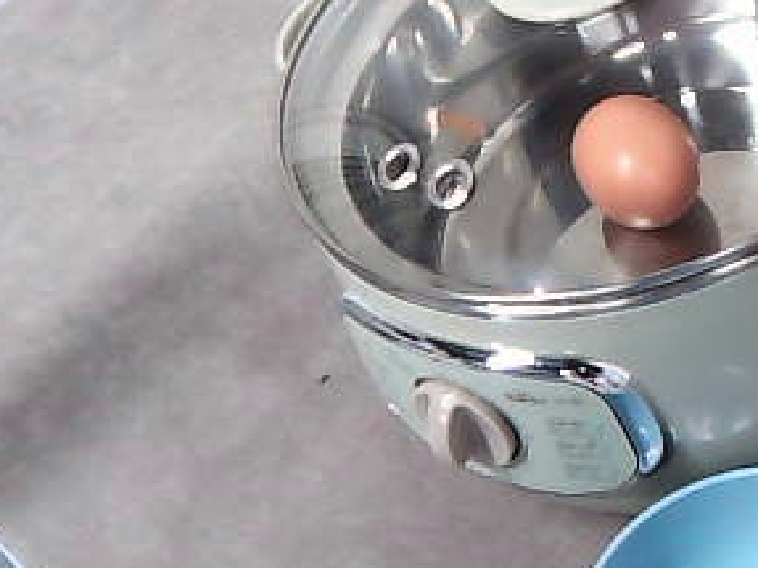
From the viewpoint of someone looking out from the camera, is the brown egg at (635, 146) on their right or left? right
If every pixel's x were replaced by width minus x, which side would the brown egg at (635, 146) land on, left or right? left
